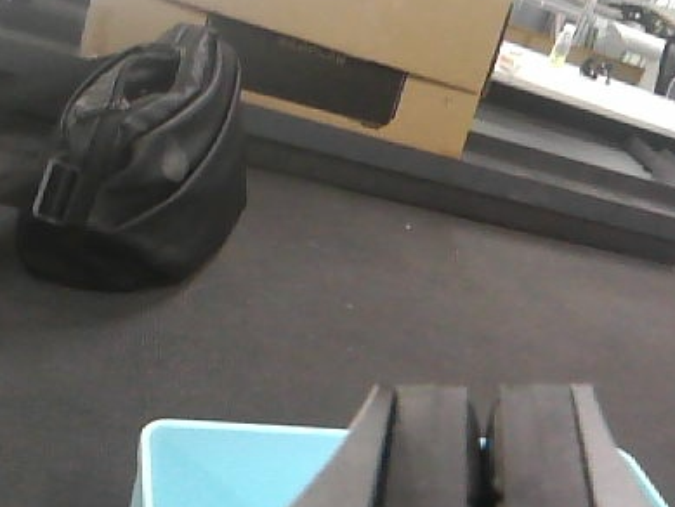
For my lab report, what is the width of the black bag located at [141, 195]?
Somewhere near 15.2 centimetres.
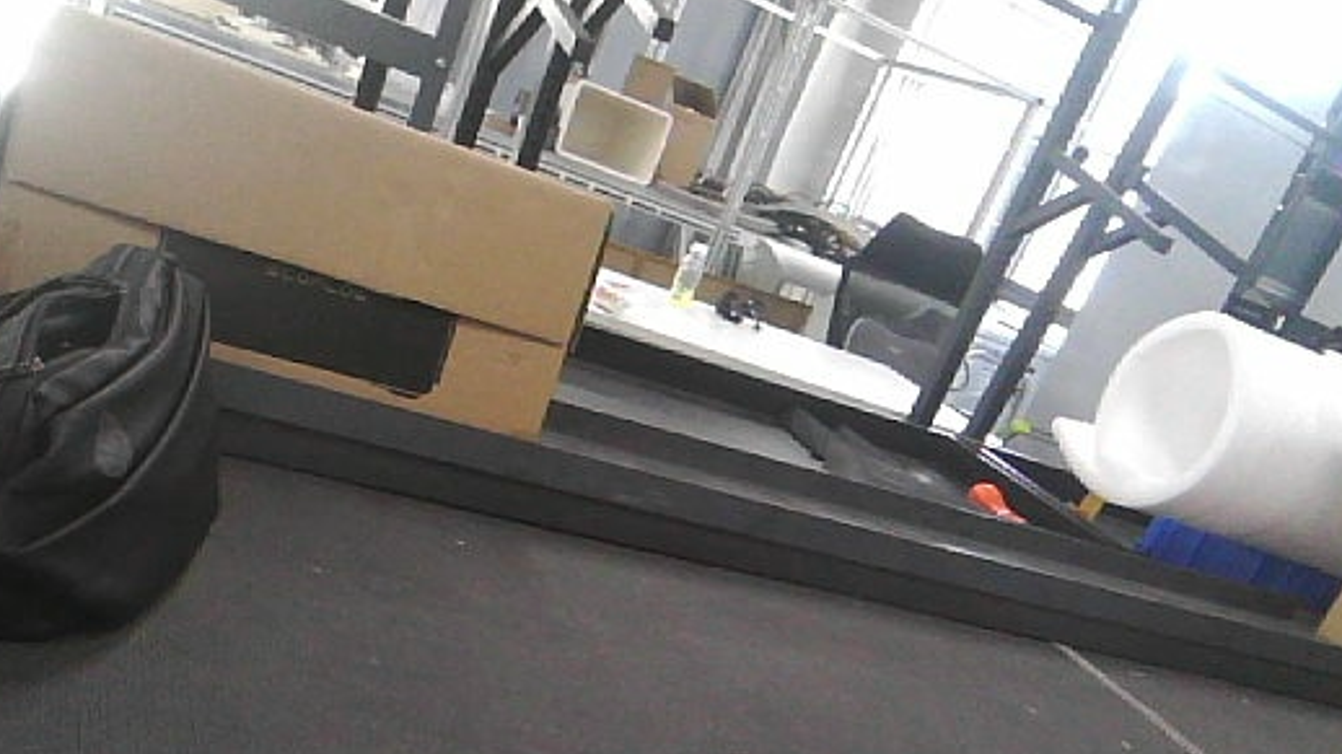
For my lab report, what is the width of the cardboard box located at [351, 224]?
Somewhere near 23.0 centimetres.
